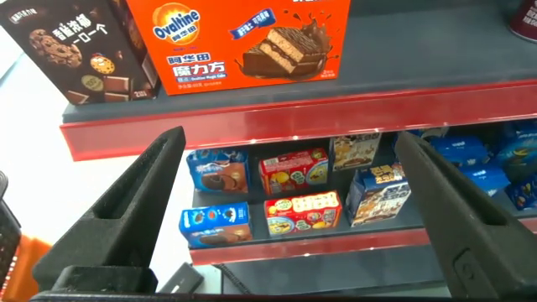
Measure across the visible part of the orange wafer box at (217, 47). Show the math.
Actual size ~ 16.7 cm
Opposite edges: (147, 47), (342, 47)
Apparent size = 342 - 147 = 195 px
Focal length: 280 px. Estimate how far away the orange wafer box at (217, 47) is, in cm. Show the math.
Distance from the camera = focal length * actual size / apparent size = 280 * 16.7 / 195 = 24.0 cm
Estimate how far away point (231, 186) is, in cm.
63.0
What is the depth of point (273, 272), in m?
0.917
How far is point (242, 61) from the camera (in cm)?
24.6
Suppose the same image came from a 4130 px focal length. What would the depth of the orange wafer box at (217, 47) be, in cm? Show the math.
Distance from the camera = focal length * actual size / apparent size = 4130 * 16.7 / 195 = 353.7 cm
